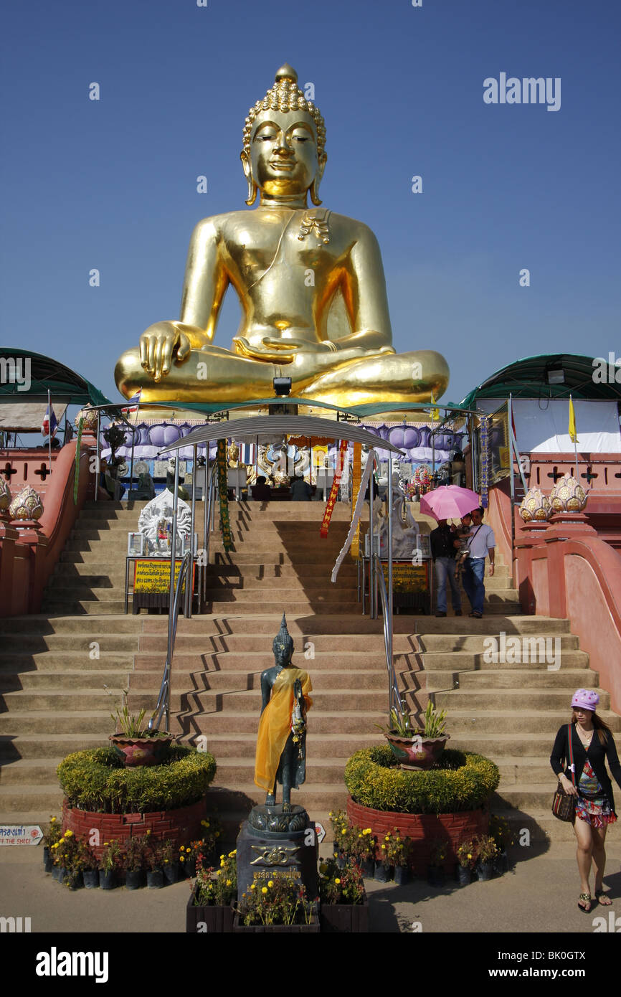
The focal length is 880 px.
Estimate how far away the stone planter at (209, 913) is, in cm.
437.9
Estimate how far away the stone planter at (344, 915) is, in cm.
450.8
